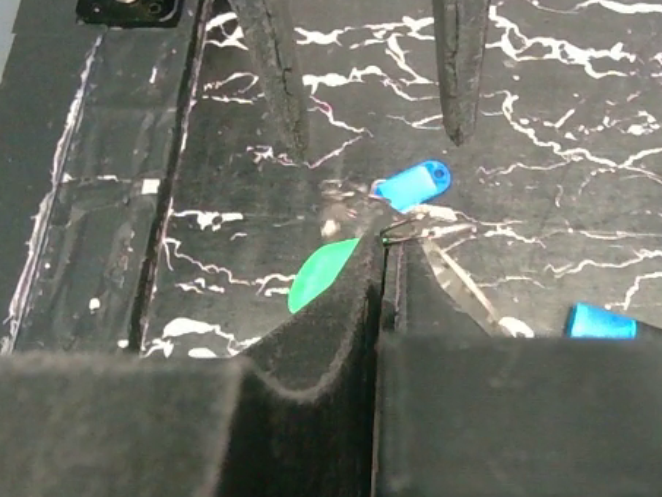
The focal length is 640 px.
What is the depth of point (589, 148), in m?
0.388
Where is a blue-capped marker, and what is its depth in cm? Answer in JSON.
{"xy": [414, 186], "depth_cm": 37.5}
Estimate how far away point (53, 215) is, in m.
0.376
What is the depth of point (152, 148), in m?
0.393
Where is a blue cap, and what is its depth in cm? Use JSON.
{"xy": [595, 322], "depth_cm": 33.5}
